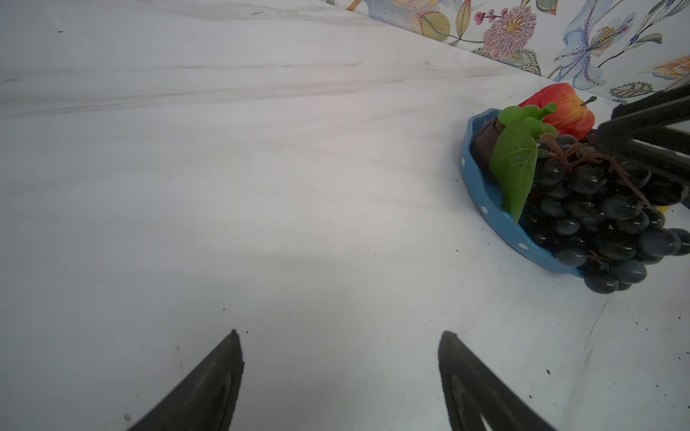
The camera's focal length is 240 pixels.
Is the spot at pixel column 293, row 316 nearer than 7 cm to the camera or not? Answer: No.
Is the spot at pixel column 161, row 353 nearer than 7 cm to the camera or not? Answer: No.
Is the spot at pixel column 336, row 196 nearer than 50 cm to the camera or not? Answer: Yes.
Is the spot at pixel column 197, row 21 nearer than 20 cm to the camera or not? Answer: No.
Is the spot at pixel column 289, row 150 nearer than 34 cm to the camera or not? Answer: Yes.
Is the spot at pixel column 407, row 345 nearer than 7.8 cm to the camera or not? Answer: No.
